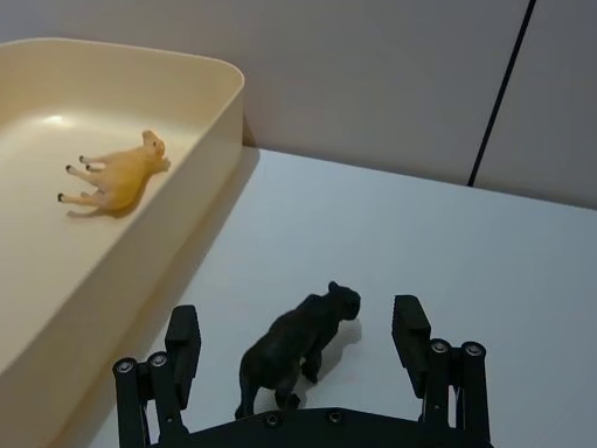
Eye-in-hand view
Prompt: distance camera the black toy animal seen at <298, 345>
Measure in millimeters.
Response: I'd say 224 millimeters.

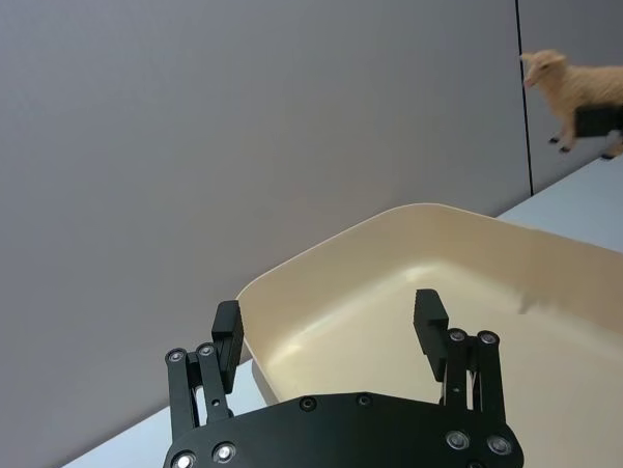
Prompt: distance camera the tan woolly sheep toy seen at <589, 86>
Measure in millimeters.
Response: I'd say 245 millimeters.

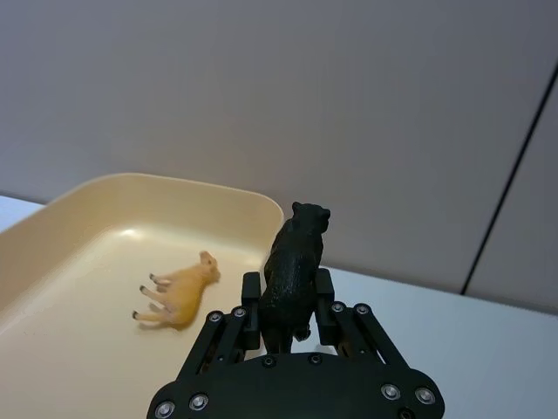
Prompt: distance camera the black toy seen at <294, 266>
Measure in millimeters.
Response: I'd say 156 millimeters.

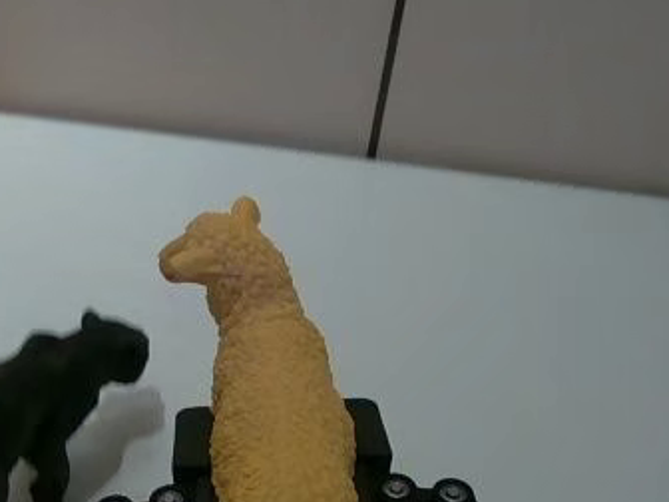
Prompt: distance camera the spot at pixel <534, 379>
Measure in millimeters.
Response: I'd say 280 millimeters.

